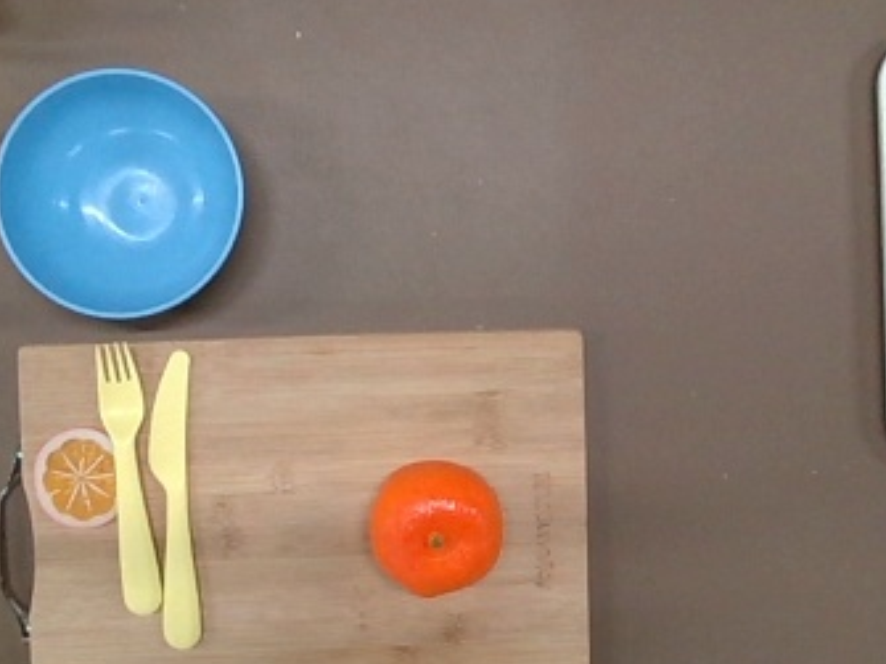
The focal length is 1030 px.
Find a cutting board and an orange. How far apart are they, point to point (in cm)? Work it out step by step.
Cutting board: at (316, 646), depth ~ 60.6 cm
Orange: at (435, 527), depth ~ 55.0 cm
Gap in the image plane ~ 10.7 cm
Depth gap = 60.6 - 55.0 = 5.6 cm
Straight-line distance = sqrt(gap in the image plane**2 + depth gap**2) = sqrt(10.7**2 + 5.6**2) = 12.1 cm
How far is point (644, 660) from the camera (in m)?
0.63
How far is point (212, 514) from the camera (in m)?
0.60
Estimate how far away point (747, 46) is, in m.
0.62
